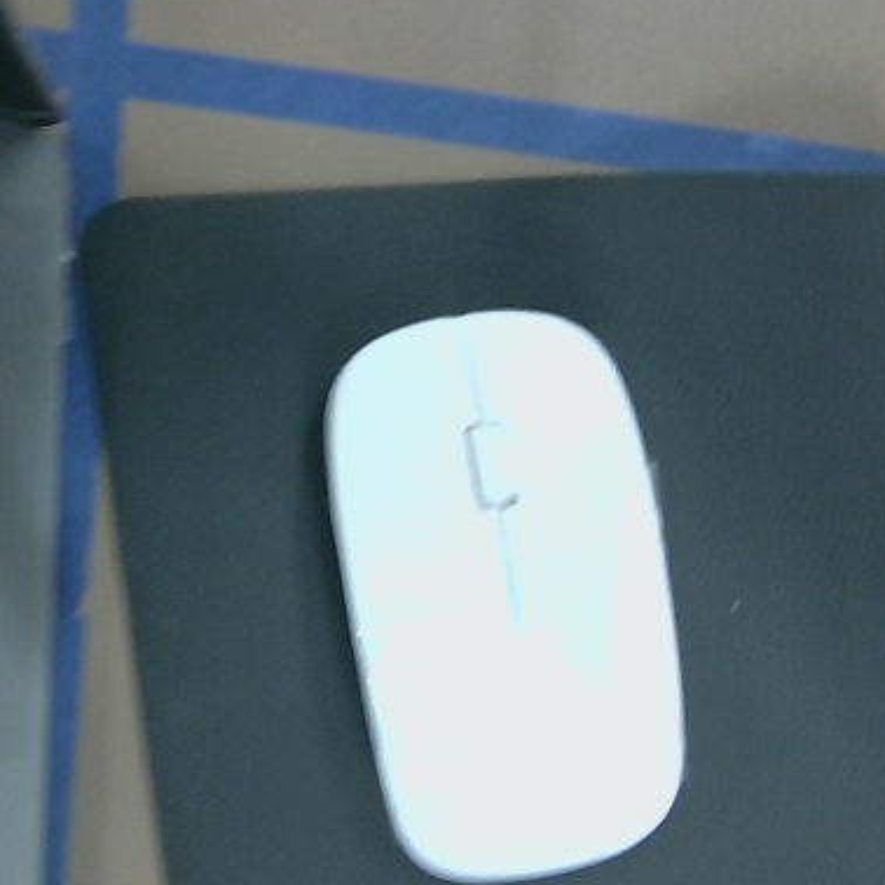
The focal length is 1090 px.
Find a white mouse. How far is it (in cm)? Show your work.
Position in the image: (495, 518)
Edges: (462, 317), (554, 871)
Apparent size = sqrt((554 - 462)**2 + (871 - 317)**2) = 562 px
True size ~ 11.0 cm
Distance = focal length * true size / apparent size = 1090 * 11.0 / 562 = 21.3 cm
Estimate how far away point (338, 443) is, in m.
0.195
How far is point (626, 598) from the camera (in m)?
0.204
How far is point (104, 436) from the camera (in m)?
0.196
